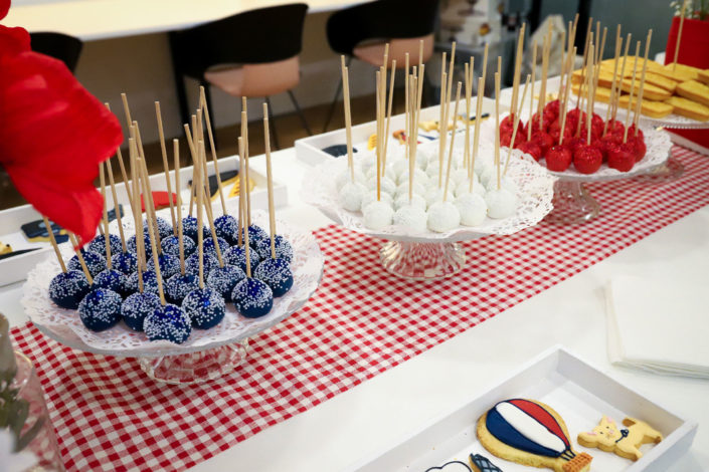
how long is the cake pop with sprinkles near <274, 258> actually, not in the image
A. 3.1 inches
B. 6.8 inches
B. 6.8 inches

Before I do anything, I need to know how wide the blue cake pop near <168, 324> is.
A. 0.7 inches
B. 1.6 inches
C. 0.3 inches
B. 1.6 inches

